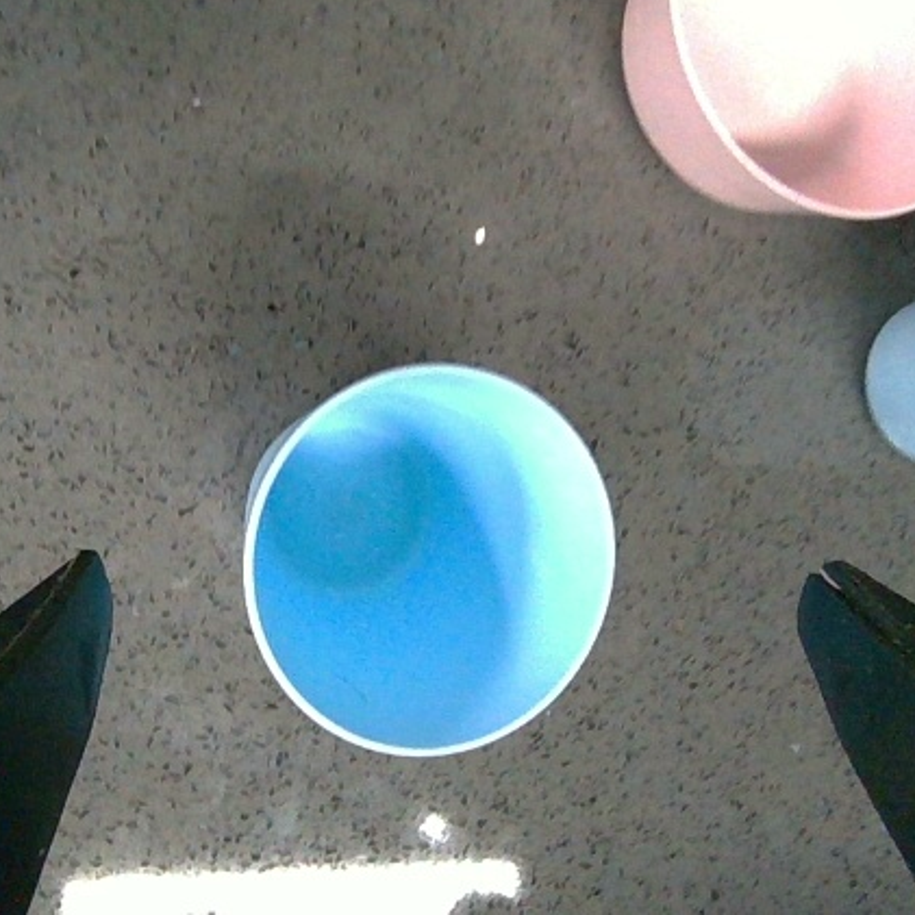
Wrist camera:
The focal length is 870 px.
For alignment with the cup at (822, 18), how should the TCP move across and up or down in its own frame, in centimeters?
right 13.9 centimeters, up 3.9 centimeters
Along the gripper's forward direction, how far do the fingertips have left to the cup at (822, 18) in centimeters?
23.0 centimeters
